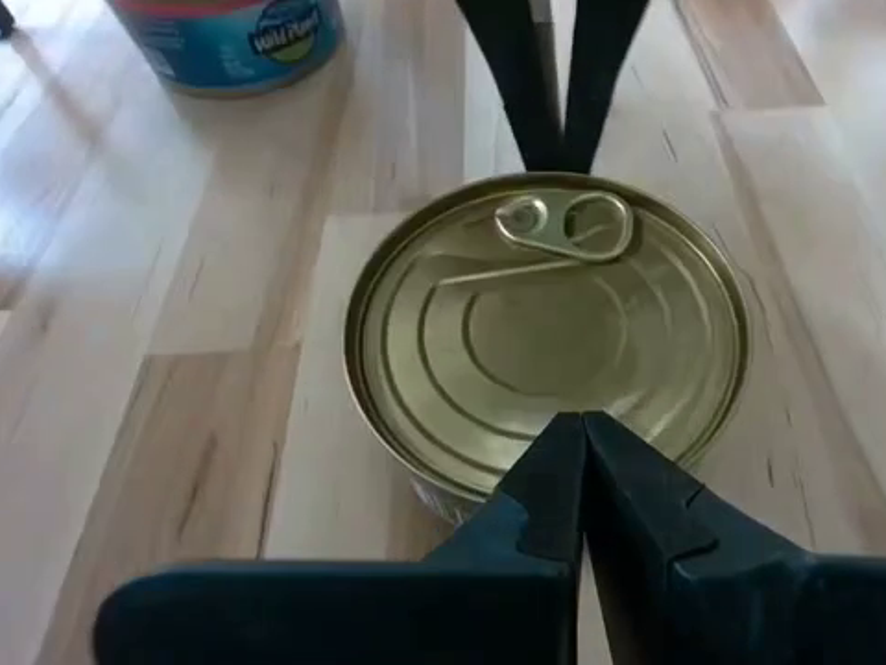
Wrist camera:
Image-frame direction for moving the blue-labelled can seen at (226,47) into line with the gripper: left or right? Format: JSON
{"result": "right"}
Along the horizontal axis of the image, is the blue-labelled can seen at (226,47) left or right of the gold-lidded can seen at (547,296)? Format: JSON
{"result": "left"}
What vertical direction in the picture is the blue-labelled can seen at (226,47) from the gold-lidded can seen at (547,296), up or down? Format: JSON
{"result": "up"}
If the blue-labelled can seen at (226,47) is the reference, is the gold-lidded can seen at (547,296) farther from the camera or closer? Format: JSON
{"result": "closer"}
